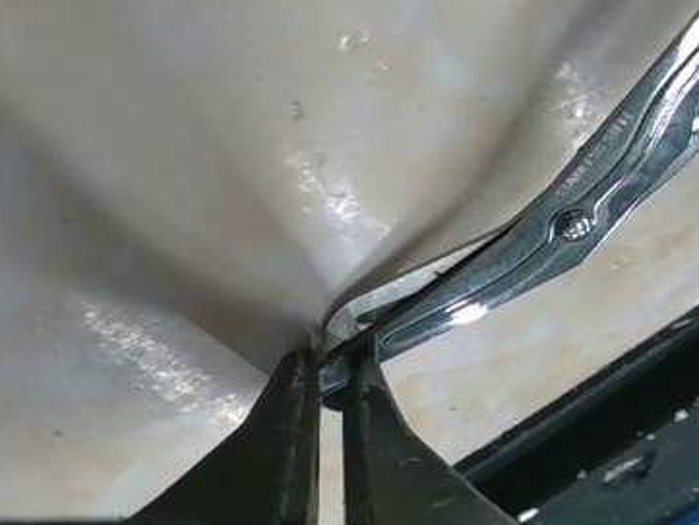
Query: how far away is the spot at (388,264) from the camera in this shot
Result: 14.2 centimetres
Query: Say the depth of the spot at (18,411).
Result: 13.0 centimetres
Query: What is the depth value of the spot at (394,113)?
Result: 12.1 centimetres
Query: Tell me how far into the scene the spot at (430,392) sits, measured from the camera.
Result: 17.2 centimetres
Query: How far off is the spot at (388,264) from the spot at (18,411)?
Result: 6.4 centimetres
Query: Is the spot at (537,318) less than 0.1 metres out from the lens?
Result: No
